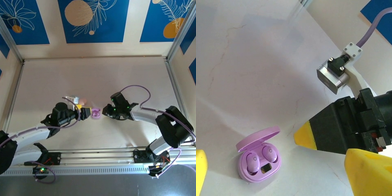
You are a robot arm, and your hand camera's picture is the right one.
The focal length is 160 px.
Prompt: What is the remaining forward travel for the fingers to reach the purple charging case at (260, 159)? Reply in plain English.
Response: About 77 mm.

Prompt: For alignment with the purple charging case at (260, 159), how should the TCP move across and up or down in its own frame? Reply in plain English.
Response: 17 mm to the left and 83 mm down should do it.

